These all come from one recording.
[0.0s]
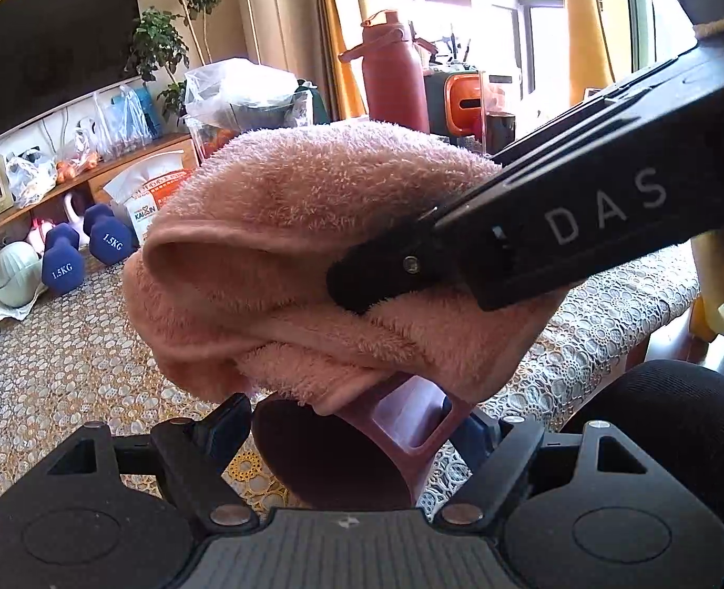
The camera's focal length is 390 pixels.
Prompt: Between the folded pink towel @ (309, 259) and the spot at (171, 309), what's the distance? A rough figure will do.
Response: 5 cm

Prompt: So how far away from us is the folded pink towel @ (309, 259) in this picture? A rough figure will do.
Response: 11 cm

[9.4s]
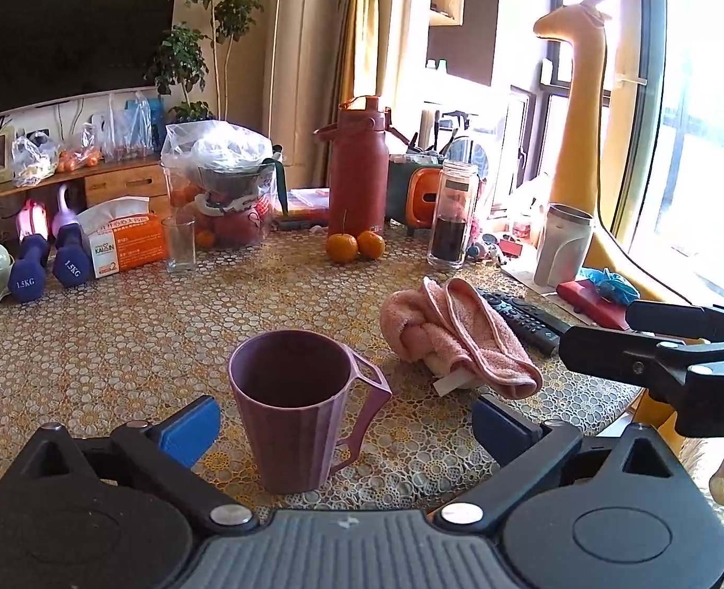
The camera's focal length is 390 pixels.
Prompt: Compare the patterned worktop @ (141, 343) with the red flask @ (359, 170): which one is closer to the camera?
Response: the patterned worktop

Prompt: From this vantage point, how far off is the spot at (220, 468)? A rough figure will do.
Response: 26 cm

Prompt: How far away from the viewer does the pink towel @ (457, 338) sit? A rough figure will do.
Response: 34 cm

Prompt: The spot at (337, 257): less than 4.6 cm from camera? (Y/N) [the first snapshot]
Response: N

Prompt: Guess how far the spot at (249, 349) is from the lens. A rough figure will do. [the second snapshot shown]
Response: 24 cm

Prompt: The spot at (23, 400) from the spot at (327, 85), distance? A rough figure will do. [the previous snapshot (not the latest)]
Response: 170 cm

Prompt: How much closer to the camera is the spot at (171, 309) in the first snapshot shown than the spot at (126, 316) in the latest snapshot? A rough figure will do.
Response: 31 cm

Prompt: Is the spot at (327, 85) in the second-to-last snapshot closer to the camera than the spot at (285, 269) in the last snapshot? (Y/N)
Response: N

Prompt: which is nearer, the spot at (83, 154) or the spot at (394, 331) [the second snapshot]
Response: the spot at (394, 331)

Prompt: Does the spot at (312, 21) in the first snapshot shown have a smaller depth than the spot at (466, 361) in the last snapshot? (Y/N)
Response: N

